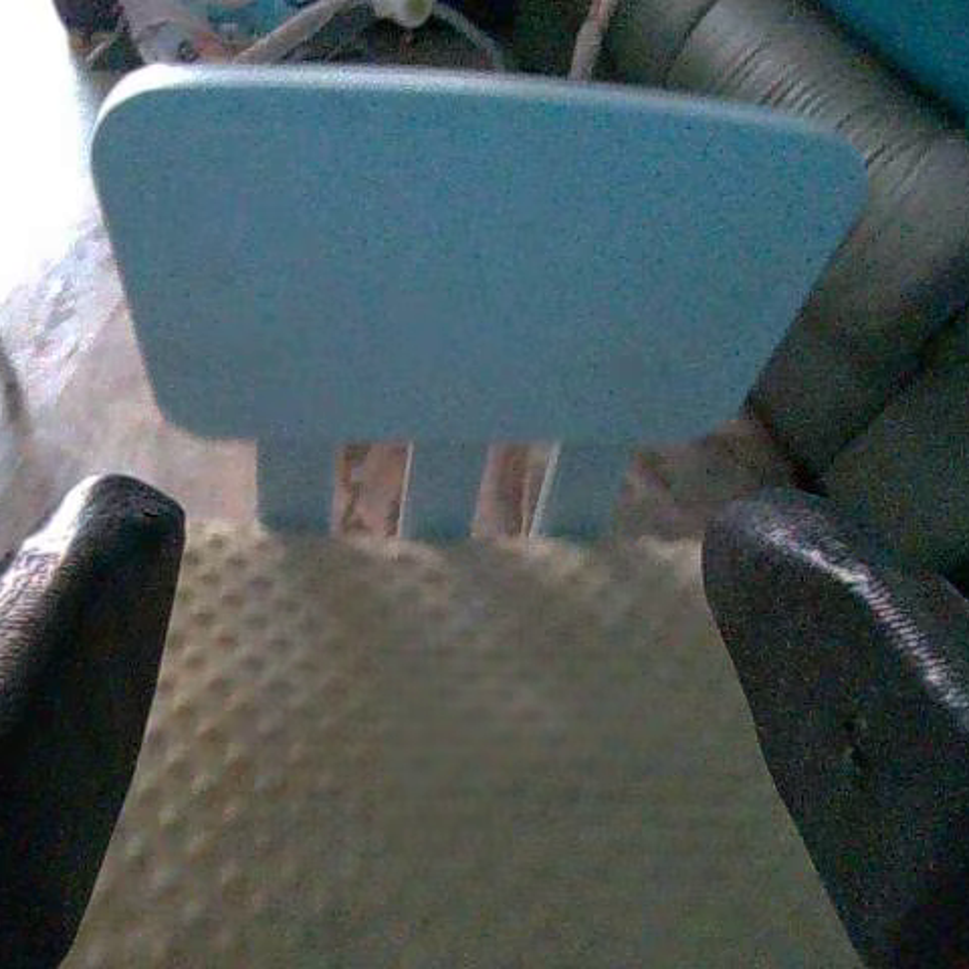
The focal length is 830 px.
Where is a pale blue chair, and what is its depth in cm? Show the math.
Position in the image: (477, 243)
Edge pixels: (105, 223), (788, 326)
Span in pixels = sqrt((788 - 105)^2 + (326 - 223)^2) = 691 px
Actual span: about 35.2 cm
Distance = focal length * actual span / span in pixels = 830 * 35.2 / 691 = 42.3 cm
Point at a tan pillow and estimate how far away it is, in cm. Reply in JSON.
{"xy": [443, 747], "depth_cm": 39.7}
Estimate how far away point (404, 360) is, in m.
0.426
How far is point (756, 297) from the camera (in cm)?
42.8
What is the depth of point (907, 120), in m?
0.857
